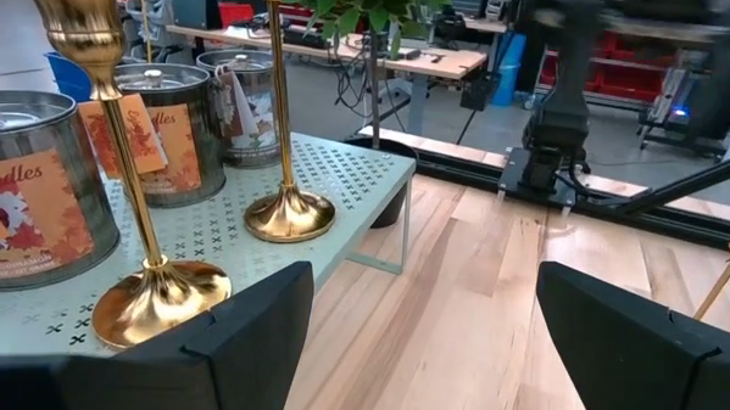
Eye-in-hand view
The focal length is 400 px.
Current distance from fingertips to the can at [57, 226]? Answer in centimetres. roughly 22.0 centimeters
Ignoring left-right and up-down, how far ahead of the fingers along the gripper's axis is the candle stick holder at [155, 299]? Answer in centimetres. Close to 7.4 centimeters.
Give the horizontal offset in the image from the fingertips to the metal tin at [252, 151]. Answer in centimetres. I'd say 13.9 centimeters to the left.
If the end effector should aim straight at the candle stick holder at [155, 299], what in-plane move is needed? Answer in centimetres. Approximately 13.0 centimeters to the left and 5.3 centimeters down.
